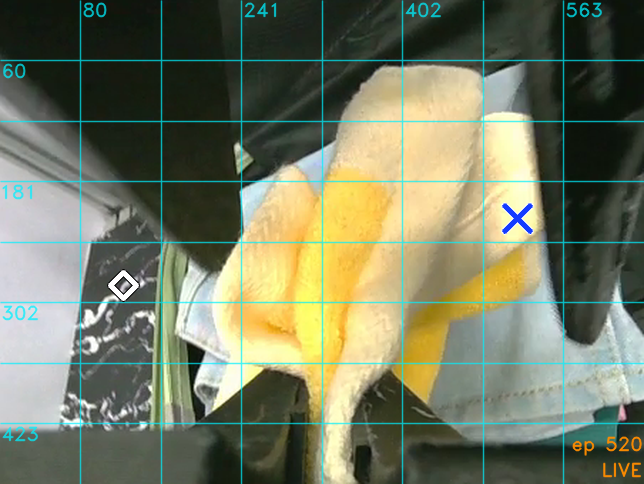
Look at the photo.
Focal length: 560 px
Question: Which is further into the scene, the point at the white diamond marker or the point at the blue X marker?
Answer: The point at the white diamond marker is more distant.

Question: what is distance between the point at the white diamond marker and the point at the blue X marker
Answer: 593 mm

